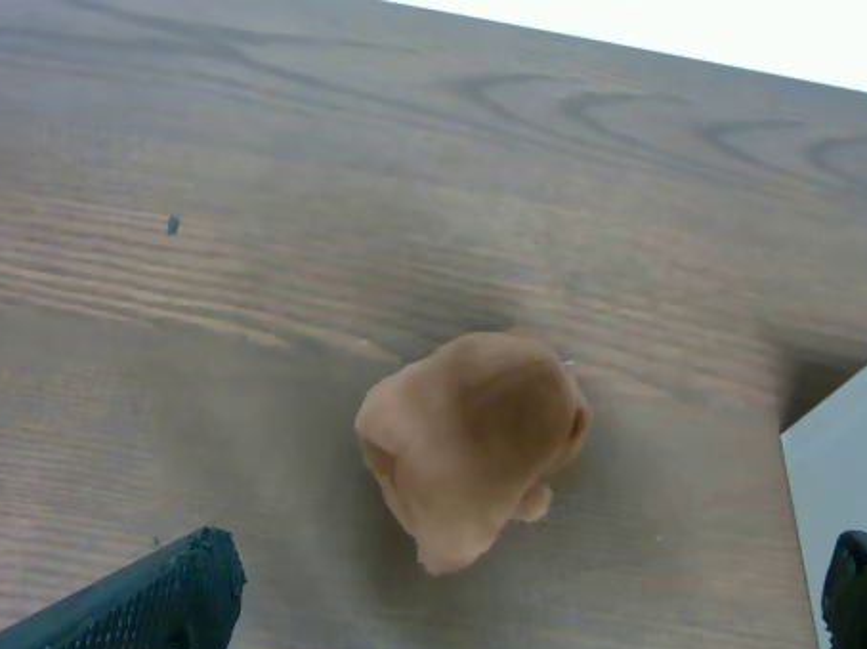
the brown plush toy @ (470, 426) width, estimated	10 cm
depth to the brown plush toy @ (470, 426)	25 cm
